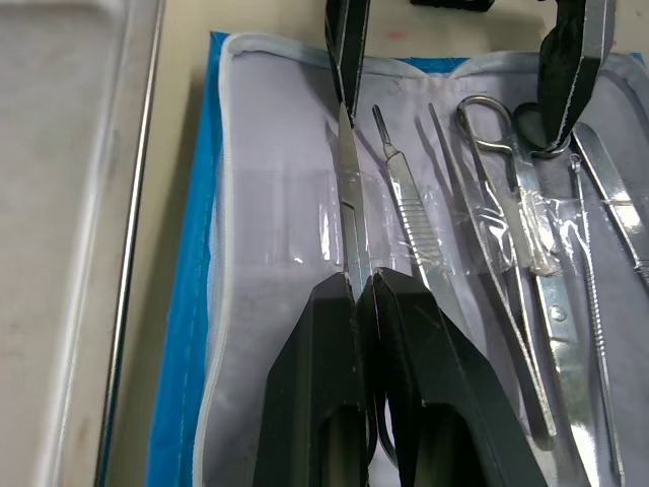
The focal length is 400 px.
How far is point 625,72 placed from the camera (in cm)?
16.1

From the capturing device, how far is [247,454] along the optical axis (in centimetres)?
9.9

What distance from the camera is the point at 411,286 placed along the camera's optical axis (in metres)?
0.08

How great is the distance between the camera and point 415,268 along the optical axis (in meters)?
0.12

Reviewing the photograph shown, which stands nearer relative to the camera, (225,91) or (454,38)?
(225,91)

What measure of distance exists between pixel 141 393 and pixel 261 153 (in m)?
0.08

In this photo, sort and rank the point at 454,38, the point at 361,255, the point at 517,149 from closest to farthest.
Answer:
the point at 361,255 → the point at 517,149 → the point at 454,38

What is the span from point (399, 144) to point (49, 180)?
0.13m

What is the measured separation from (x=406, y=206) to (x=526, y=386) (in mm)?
64

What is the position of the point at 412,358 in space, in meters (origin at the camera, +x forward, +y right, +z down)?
(0.064, 0.014, 0.019)

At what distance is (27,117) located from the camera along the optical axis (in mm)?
151

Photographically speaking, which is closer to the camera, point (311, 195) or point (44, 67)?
point (311, 195)

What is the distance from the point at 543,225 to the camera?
0.438 feet

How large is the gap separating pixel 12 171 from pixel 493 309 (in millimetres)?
172

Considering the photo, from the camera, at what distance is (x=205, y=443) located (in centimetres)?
9.9

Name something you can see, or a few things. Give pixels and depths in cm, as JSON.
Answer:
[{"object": "thin flat silver instrument", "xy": [350, 212], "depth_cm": 12.8}]

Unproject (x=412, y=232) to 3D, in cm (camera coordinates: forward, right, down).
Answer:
(12.6, 2.7, -0.3)

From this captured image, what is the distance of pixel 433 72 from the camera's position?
161 mm
